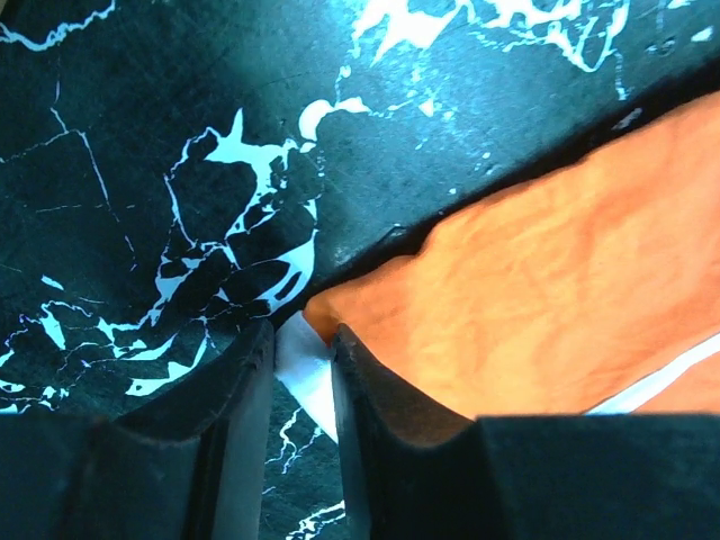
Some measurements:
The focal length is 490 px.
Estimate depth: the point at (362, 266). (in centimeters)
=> ~14.4 cm.
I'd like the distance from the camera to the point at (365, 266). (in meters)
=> ~0.144 m.
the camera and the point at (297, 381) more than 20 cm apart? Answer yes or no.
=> No.
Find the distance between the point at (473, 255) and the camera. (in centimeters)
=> ~14.3 cm.
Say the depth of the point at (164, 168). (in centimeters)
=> ~11.5 cm.
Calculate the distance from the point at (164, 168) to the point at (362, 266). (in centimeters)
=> ~6.1 cm.
